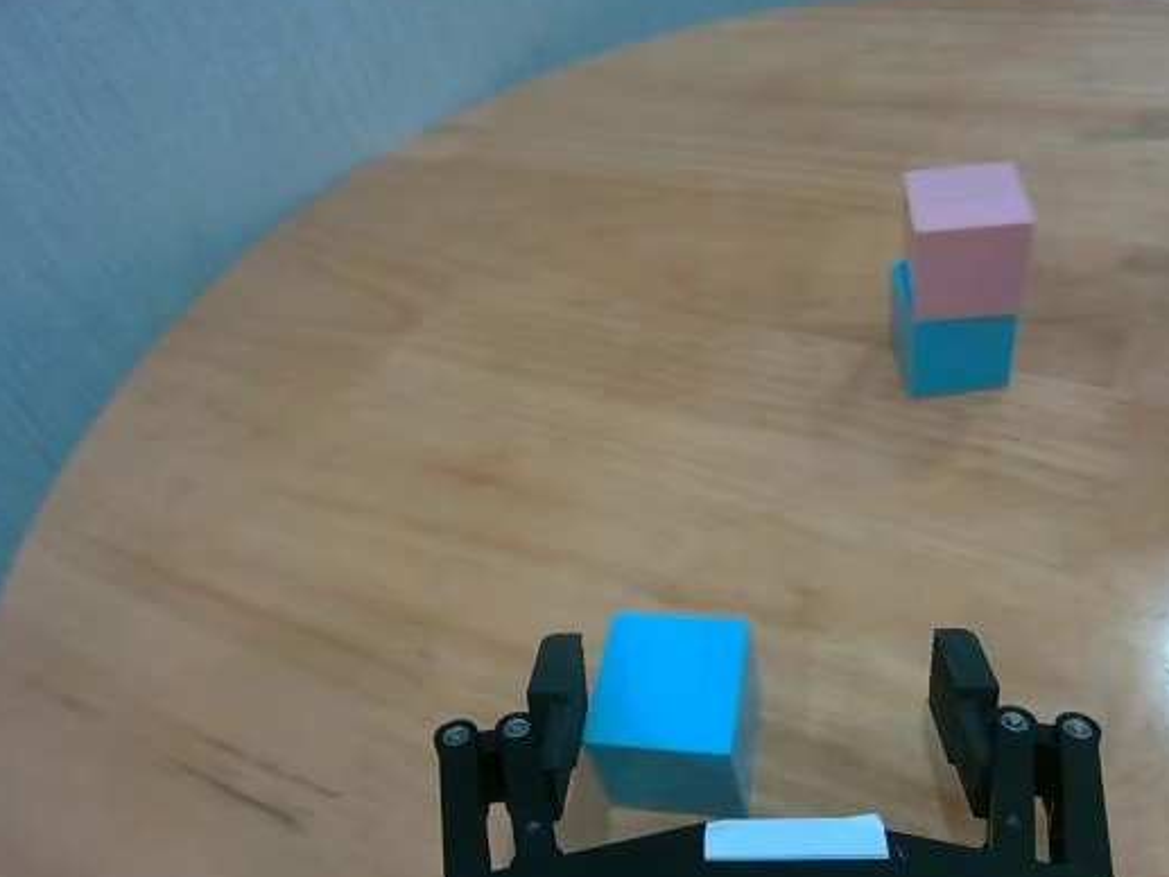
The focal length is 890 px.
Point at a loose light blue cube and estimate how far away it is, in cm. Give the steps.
Pixel: (663, 710)
Edges: (664, 810), (675, 614)
Apparent size = √((675 − 664)² + (810 − 614)²) = 196 px
True size ≈ 4.1 cm
Depth = focal length × true size ÷ apparent size = 890 × 4.1 ÷ 196 = 18.6 cm
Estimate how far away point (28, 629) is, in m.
0.250
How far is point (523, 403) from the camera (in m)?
0.290
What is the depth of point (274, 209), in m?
0.408
